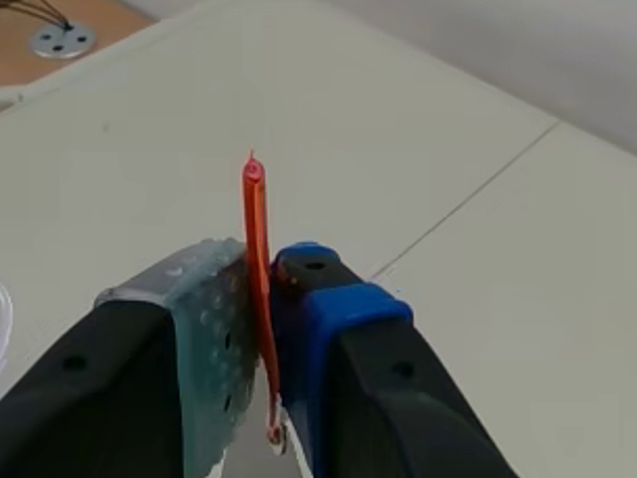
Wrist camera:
What's the z-distance of the spot at pixel (416, 111) from the camera? (Unit: millimeters)
519 mm

Camera distance of the spot at pixel (425, 216)? (Unit: millimeters)
452 mm

For the log: distance between the spot at pixel (63, 209) and the spot at pixel (180, 278)? (Unit: millimeters)
362 mm

For this image, determine the depth of the spot at pixel (318, 136). (Unit: millimeters)
500 mm

Find the depth of the spot at pixel (180, 278). (Unit: millimeters)
111 mm

What's the 3D distance the spot at pixel (416, 111) to the spot at pixel (59, 103)? (Unit: millimeters)
224 mm

What's the distance to the spot at pixel (63, 209) from the camera position? (Unit: millimeters)
452 mm

